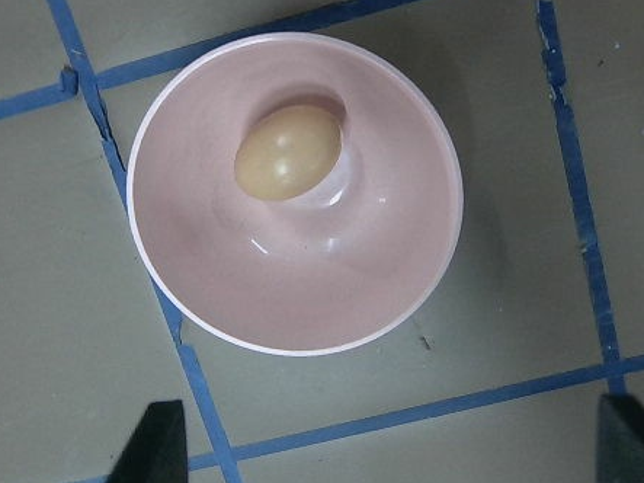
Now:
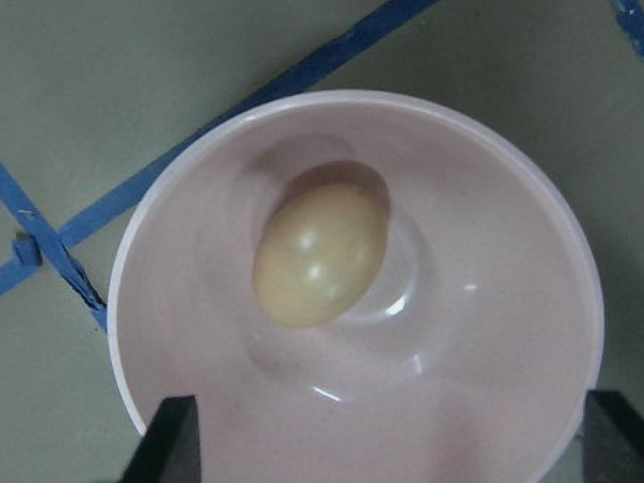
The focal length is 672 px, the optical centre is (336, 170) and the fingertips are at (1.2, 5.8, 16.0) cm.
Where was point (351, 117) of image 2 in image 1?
[337, 60]
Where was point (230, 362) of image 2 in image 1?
[197, 207]
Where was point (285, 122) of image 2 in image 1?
[291, 50]
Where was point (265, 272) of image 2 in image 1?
[246, 153]
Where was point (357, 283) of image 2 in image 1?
[307, 181]
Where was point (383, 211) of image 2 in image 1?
[341, 136]
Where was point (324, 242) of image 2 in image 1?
[295, 146]
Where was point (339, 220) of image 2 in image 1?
[310, 133]
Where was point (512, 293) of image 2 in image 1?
[407, 217]
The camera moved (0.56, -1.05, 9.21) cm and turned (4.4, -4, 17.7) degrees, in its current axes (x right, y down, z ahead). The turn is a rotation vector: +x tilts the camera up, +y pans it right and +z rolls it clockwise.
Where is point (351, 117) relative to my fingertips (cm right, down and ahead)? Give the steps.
In image 1: (337, 60)
Lens distortion: small
With the camera's turn undone = (337, 60) rotated by (-4.4, 4, -17.7) degrees = (358, 109)
Disparity in y = 109 - 117 = -8 px, too small to triangulate
Estimated depth: about 21.4 cm
Right of the camera = (x - centre x) * depth / focal length = (351 - 336) * 21.4 / 672 = 0.5 cm
Down from the camera = (y - centre y) * depth / focal length = (117 - 170) * 21.4 / 672 = -1.7 cm
Offset = (right, down, depth) - fingertips = (0.5, -1.7, 21.4) - (1.2, 5.8, 16.0) = (-0.7, -7.5, 5.4) cm
Would the fingertips close on that exact spot? no
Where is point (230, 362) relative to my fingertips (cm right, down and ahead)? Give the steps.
In image 1: (197, 207)
Lens distortion: small
With the camera's turn undone = (197, 207) rotated by (-4.4, 4, -17.7) degrees = (269, 291)
Disparity in y = 291 - 362 = -71 px
Pixels from centre = 291 - 170 = 121 px
Depth = (focal length * move down - pixels from centre * move ahead) / disparity = (672 * (-1.05) - 121 * 9.21) / (-71) = (-705.6 - 1114.41) / (-71) = -1820.01 / (-71) = 25.6 cm
Right of the camera = (x - centre x) * depth / focal length = (230 - 336) * 25.6 / 672 = -4.0 cm
Down from the camera = (y - centre y) * depth / focal length = (362 - 170) * 25.6 / 672 = 7.3 cm
Offset = (right, down, depth) - fingertips = (-4.0, 7.3, 25.6) - (1.2, 5.8, 16.0) = (-5.2, 1.5, 9.6) cm
Would the fingertips close on that exact spot? no
